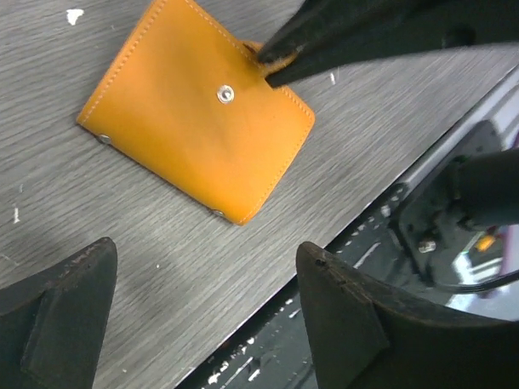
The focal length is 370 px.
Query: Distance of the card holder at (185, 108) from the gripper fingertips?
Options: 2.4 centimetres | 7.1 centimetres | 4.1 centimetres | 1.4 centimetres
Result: 7.1 centimetres
